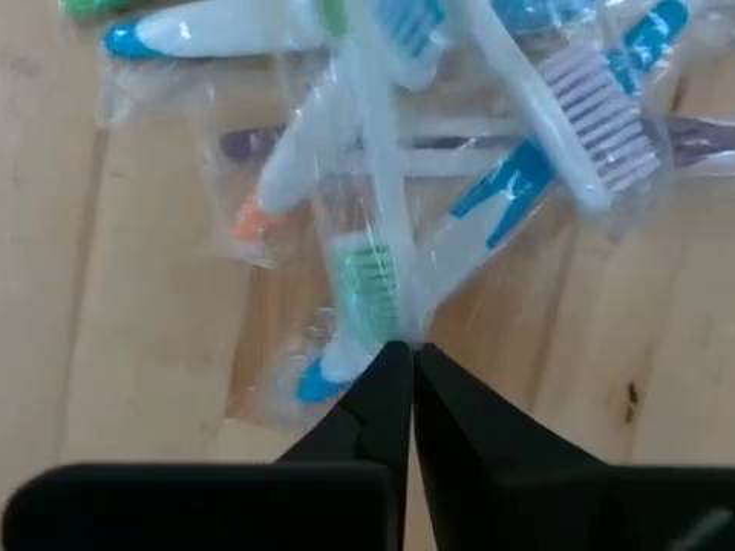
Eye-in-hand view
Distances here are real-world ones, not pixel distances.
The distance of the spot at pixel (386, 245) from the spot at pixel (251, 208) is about 3.5 cm.
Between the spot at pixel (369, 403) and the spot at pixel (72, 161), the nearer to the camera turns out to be the spot at pixel (369, 403).
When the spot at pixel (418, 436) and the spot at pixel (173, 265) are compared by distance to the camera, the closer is the spot at pixel (418, 436).
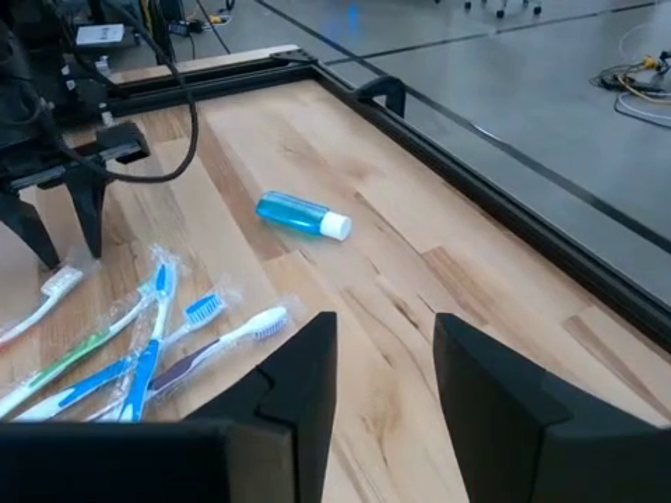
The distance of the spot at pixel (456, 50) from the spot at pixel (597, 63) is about 100.8 cm.
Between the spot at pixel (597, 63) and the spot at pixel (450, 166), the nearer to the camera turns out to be the spot at pixel (450, 166).
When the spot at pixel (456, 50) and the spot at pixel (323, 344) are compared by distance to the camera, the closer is the spot at pixel (323, 344).
